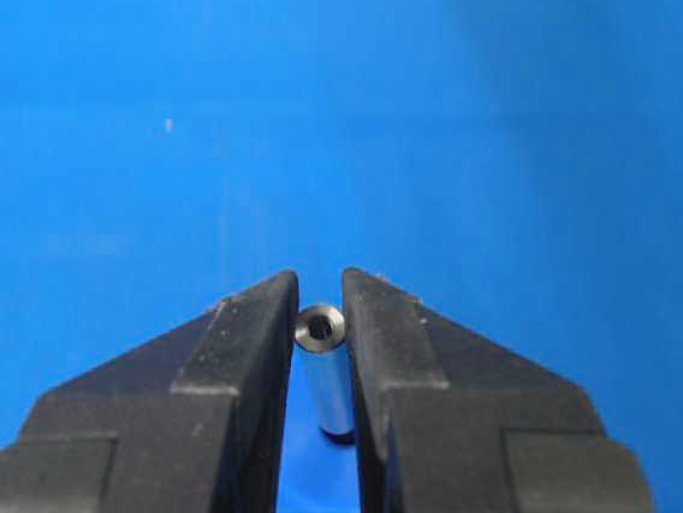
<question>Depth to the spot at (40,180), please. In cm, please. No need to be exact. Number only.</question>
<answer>26</answer>
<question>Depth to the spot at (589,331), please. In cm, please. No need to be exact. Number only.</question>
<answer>26</answer>
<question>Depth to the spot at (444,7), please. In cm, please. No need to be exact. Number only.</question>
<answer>31</answer>
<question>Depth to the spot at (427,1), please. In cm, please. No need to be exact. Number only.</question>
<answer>31</answer>
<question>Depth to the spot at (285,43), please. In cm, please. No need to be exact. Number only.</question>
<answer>30</answer>
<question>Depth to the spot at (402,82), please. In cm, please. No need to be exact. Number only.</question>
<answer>29</answer>
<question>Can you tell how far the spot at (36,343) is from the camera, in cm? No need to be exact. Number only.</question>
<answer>24</answer>
